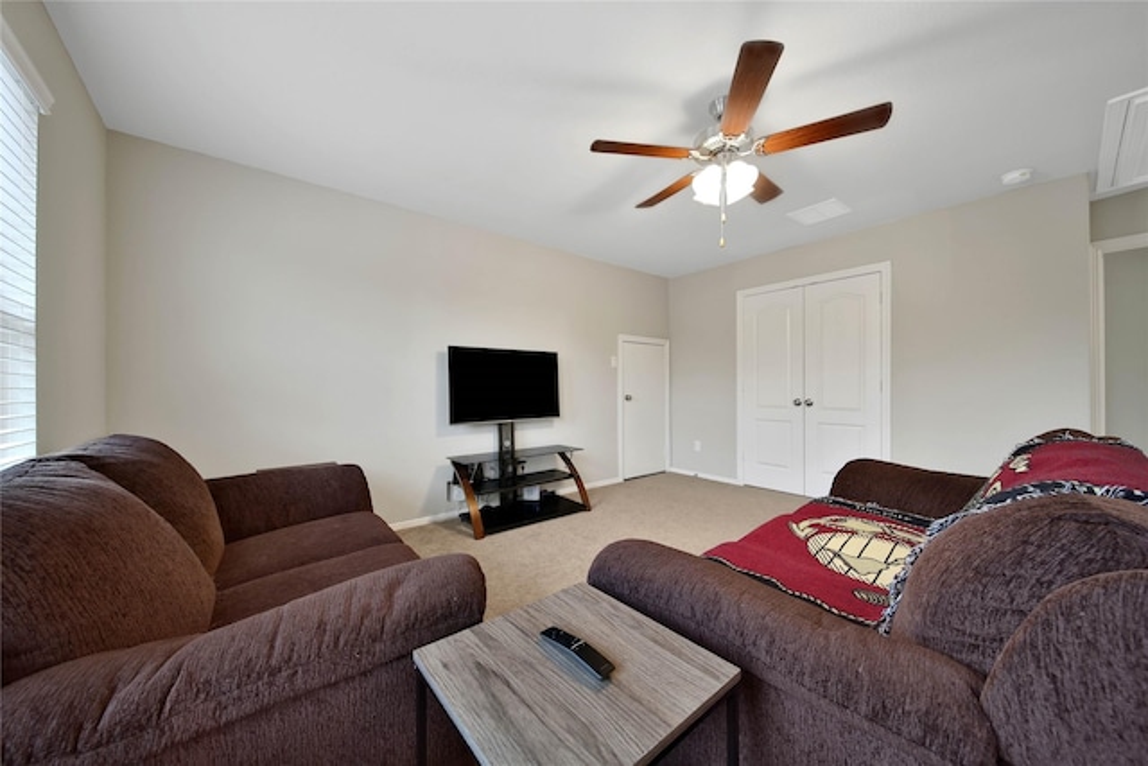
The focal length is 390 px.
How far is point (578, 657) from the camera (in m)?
0.735
